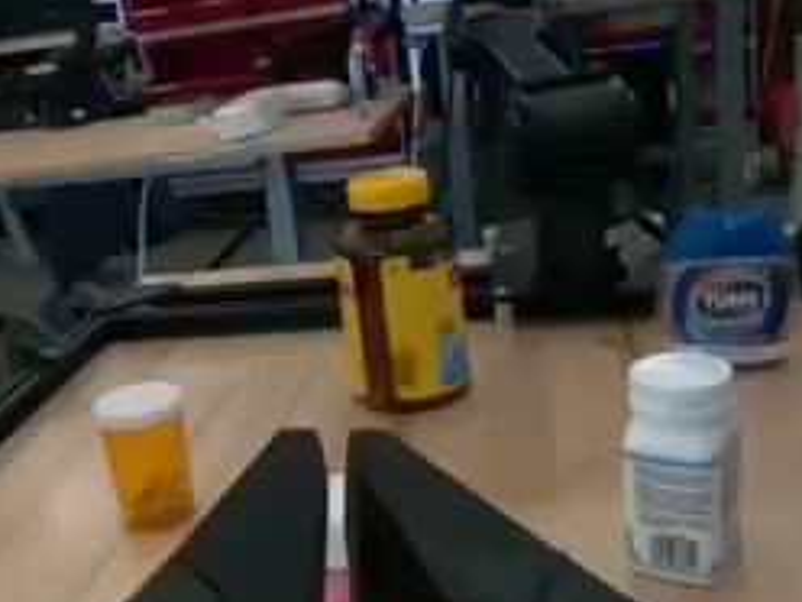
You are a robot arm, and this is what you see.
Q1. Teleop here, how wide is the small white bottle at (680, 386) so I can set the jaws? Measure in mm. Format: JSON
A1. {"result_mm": 44}

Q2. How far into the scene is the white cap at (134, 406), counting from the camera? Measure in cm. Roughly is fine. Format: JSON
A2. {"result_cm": 52}

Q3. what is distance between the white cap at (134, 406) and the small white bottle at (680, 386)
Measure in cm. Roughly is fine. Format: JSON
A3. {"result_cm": 25}

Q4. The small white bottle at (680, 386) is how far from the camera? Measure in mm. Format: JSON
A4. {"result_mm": 408}

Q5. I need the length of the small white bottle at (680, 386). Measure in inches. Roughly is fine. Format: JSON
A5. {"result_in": 4}

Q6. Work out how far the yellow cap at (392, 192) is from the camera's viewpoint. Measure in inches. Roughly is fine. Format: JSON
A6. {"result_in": 25}

